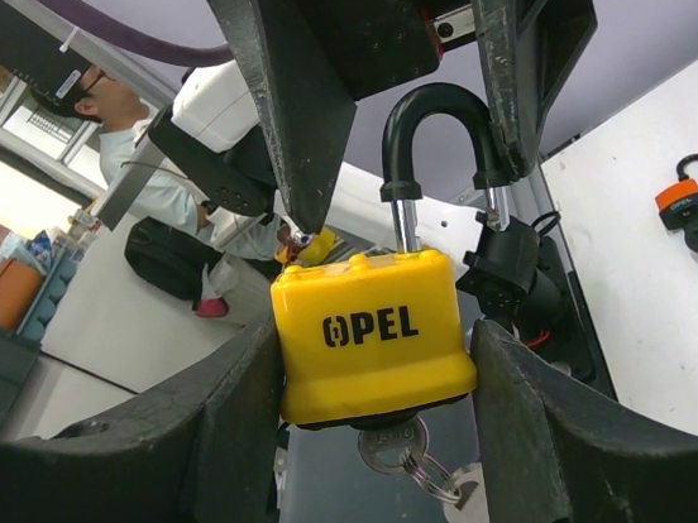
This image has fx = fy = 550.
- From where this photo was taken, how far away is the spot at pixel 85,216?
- Approximately 108.9 in.
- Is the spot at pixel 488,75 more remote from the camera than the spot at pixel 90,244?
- No.
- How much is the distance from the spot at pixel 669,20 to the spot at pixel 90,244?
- Approximately 101.1 in.
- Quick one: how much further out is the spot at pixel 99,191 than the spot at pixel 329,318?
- Approximately 106.0 in.
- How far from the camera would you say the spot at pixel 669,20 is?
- Approximately 25.3 in.
